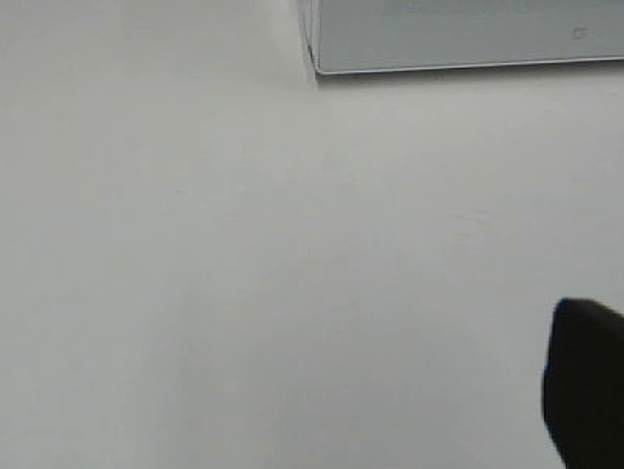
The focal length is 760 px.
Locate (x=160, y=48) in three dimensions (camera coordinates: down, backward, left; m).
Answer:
(-0.137, -0.544, 0.111)

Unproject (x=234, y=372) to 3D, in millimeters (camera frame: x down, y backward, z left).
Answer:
(70, -393, 40)

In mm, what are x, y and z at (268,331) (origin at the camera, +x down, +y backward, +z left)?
(51, -407, 23)

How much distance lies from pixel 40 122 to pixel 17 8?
0.135m

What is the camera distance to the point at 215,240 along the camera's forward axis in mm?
441

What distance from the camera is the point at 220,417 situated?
37.9cm

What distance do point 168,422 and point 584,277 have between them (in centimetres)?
23.4

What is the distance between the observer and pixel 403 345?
40.5 cm

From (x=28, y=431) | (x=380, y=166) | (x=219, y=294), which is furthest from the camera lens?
(x=380, y=166)

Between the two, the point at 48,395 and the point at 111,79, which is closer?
the point at 48,395

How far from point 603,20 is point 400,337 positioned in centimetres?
24.5

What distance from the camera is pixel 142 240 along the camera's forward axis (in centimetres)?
44.0

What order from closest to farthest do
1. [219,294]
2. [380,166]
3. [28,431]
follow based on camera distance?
[28,431], [219,294], [380,166]

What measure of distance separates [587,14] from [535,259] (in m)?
0.164

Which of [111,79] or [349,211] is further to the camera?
[111,79]

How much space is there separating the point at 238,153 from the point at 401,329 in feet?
0.511

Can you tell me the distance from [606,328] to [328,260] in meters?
0.325

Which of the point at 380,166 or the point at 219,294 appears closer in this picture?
the point at 219,294

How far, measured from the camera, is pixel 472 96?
0.514m

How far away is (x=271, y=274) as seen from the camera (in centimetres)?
42.9

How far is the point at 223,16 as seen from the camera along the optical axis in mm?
567

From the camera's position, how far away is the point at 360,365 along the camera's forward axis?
15.66 inches

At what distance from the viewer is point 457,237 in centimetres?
44.5
